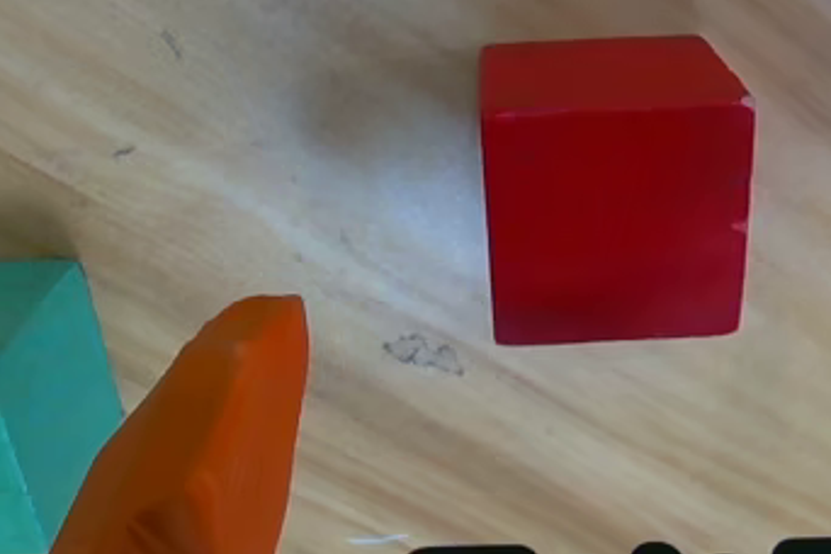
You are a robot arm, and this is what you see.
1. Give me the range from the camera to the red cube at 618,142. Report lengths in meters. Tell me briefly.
Looks like 0.14 m.
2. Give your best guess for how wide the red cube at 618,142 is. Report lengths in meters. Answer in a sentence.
I'd put it at 0.04 m.
